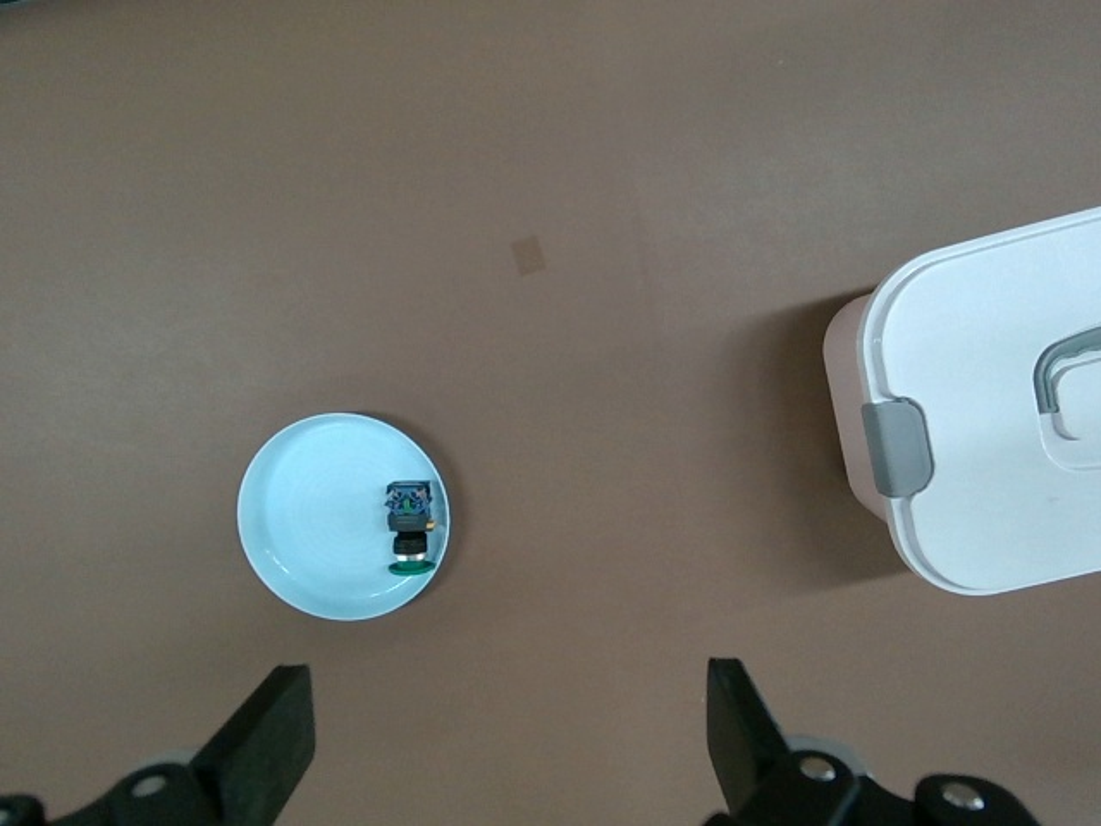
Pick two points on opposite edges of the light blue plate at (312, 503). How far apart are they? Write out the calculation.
Actual span: about 18.3 cm
Edge pixels: (343, 413), (343, 618)
Span in pixels = 618 - 413 = 205 px
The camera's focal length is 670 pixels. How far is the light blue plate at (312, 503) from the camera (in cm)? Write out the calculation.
Depth = focal length * actual span / span in pixels = 670 * 18.3 / 205 = 59.8 cm
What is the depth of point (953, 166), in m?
0.561
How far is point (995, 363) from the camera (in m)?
0.428
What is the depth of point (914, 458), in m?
0.435
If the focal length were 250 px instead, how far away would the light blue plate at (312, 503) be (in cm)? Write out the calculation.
Depth = focal length * actual span / span in pixels = 250 * 18.3 / 205 = 22.3 cm
